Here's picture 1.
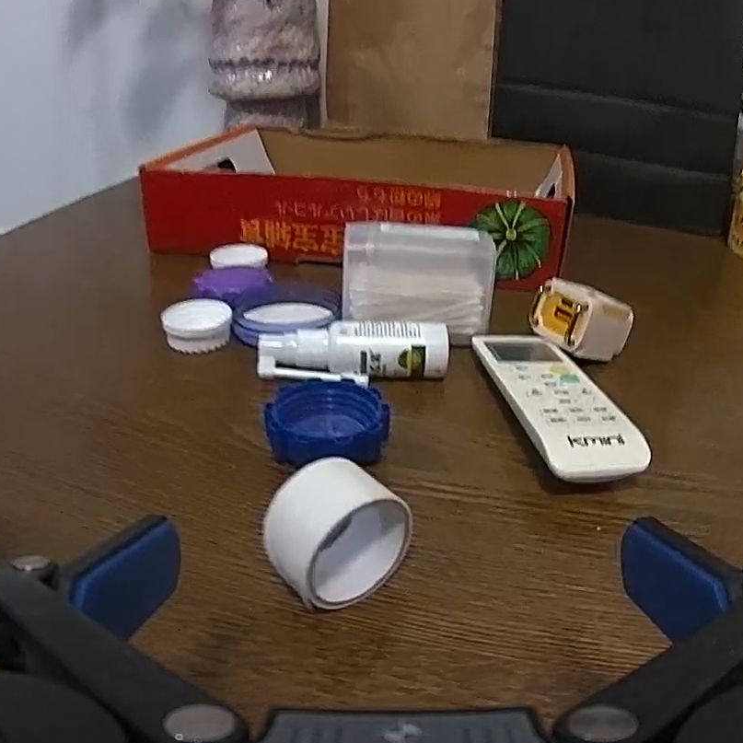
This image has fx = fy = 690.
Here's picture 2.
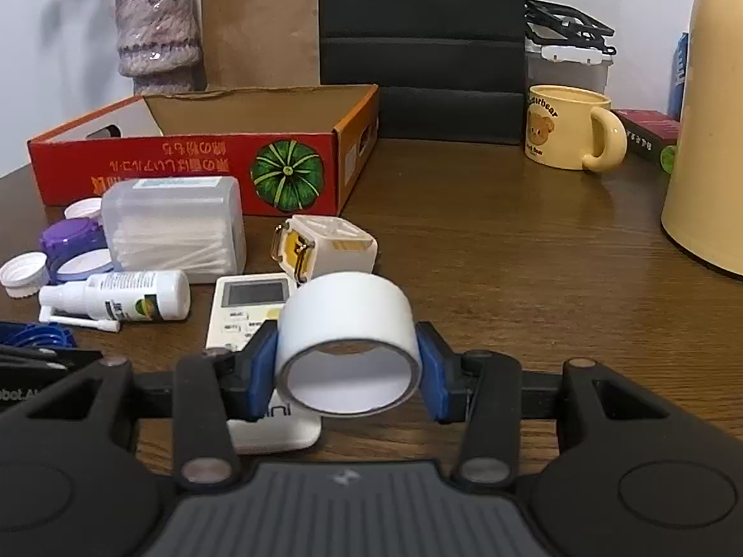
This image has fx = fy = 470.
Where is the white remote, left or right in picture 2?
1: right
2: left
2
